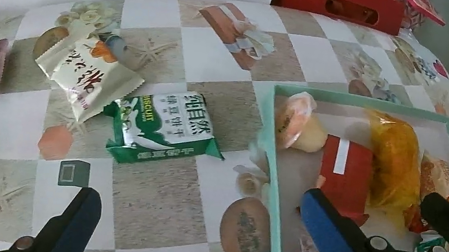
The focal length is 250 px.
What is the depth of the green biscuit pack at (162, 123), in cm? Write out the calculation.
True size ~ 4.6 cm
Edges: (162, 94), (164, 158)
Size in the image = sqrt((164 - 162)**2 + (158 - 94)**2) = 64 px
Distance = focal length * true size / size in the image = 250 * 4.6 / 64 = 18.0 cm
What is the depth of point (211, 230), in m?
0.160
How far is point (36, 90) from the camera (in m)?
0.194
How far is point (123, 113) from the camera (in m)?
0.168
